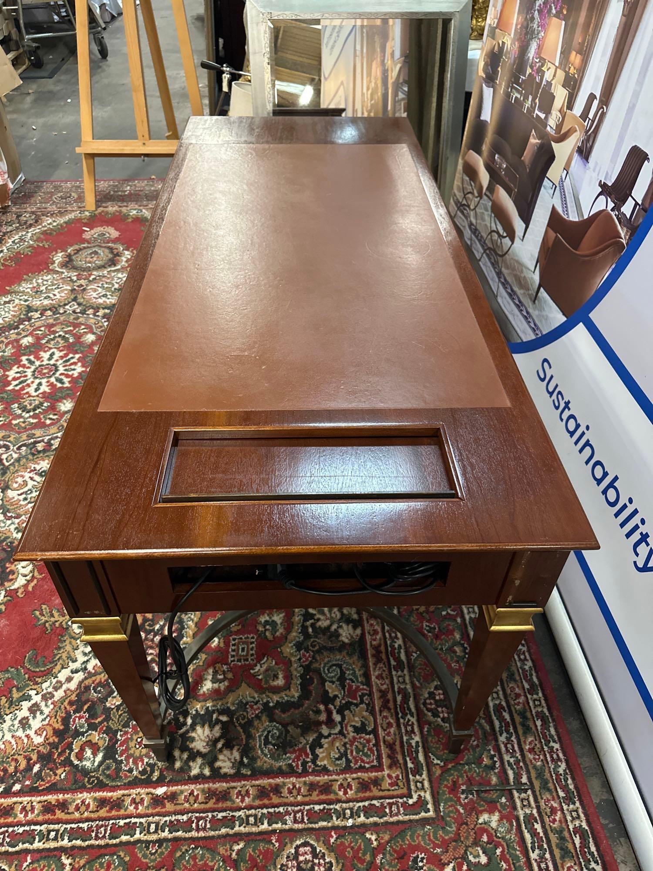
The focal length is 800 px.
Input: what depth is the wooden writing table at pixel (303, 413) at
Measure in meters.
Output: Approximately 1.29 metres
Input: Estimate how far the wooden table leg at pixel (127, 671) lies from the wooden writing table at pixel (303, 413) in the physical scene. Measure in meters.
Output: Approximately 0.53 metres
Input: How far is the wooden table leg at pixel (127, 671) from me, looking through this camera? Measure in meters.
Output: Approximately 1.35 metres
Input: In this picture, how far from the camera is pixel (479, 679)? Measure in meters.
Output: Approximately 1.40 metres
Input: Along the viewing direction, how far away is pixel (393, 317)? Measure in meters.
Output: Approximately 1.48 metres
Input: Camera-to-pixel (36, 664) range? Measure in meters.
Output: Approximately 1.76 metres
Input: Where along the depth axis is pixel (404, 670), counting from the camera? Measure in meters.
Output: Approximately 1.74 metres
